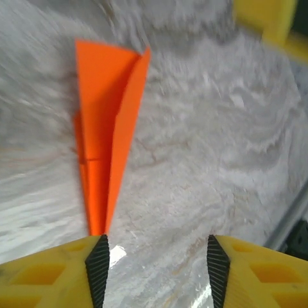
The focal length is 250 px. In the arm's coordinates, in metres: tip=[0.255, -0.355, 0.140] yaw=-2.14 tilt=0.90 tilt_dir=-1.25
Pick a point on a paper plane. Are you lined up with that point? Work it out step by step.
Paper plane: pixel (108, 121)
Where the gripper would land if lowered vertically: (54, 227)
Gap right in the image: about 0.035 m
Gap up in the image: about 0.089 m
Image right, in the arm's axes = (cos(yaw), sin(yaw)) = (cos(-2.14), sin(-2.14)) = (-0.539, -0.842)
Image up, in the arm's axes = (-sin(yaw), cos(yaw)) = (0.842, -0.539)
Move = gap right * image right + gap up * image up = 0.035 * (-0.539, -0.842) + 0.089 * (0.842, -0.539) = (0.056, -0.077) m
New position = tip + move = (0.255, -0.355) + (0.056, -0.077) = (0.311, -0.432) m
Length of the move = sqrt(0.056^2 + (-0.077)^2) = 0.095 m
Lined up (within 0.02 m)? 0.095 >= 0.02, so no
